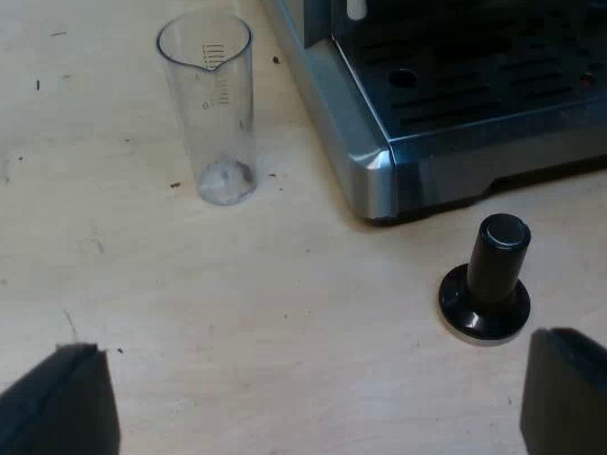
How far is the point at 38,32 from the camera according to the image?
1.883 feet

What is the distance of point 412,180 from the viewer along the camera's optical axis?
1.307ft

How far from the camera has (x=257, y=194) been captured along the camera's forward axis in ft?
1.47

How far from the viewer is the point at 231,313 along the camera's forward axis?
1.272 ft

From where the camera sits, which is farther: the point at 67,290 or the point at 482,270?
the point at 67,290

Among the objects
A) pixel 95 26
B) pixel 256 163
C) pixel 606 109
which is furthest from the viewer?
pixel 95 26

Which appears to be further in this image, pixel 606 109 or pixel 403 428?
pixel 606 109

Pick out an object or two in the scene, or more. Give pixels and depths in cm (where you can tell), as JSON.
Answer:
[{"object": "tamper", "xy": [489, 279], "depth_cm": 35.0}, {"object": "clear measuring glass", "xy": [213, 105]}, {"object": "steam wand", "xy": [357, 3], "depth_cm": 43.4}]

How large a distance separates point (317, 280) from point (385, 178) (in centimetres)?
7.2

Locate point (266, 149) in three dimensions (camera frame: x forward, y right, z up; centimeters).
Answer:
(47.7, -2.6, 5.5)

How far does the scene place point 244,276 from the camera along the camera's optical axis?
40.5 centimetres

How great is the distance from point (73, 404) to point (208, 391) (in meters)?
0.26

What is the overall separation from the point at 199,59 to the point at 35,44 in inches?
9.23

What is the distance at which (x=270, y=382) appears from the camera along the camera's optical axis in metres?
0.36

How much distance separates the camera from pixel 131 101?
513 millimetres

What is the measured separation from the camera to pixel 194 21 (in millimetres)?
387

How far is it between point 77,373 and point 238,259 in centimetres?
31.1

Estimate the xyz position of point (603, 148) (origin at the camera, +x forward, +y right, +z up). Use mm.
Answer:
(427, 185, 49)
